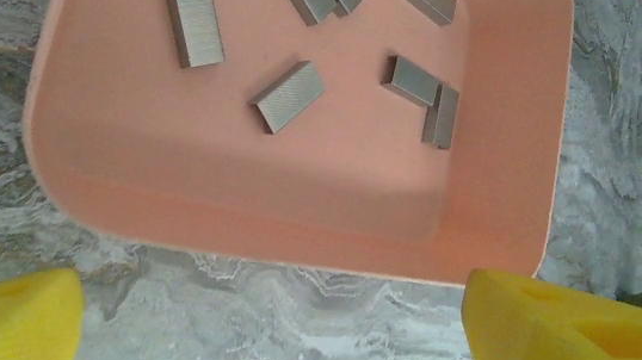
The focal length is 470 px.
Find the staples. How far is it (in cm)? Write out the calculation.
Position in the image: (193, 20)
Opposite edges: (172, 24), (217, 15)
Apparent size = sqrt((217 - 172)^2 + (24 - 15)^2) = 46 px
Actual size ≈ 1.4 cm
Distance from the camera = focal length * actual size / apparent size = 470 * 1.4 / 46 = 14.3 cm
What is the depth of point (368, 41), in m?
0.184
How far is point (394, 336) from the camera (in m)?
0.192
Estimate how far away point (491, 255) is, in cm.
19.0
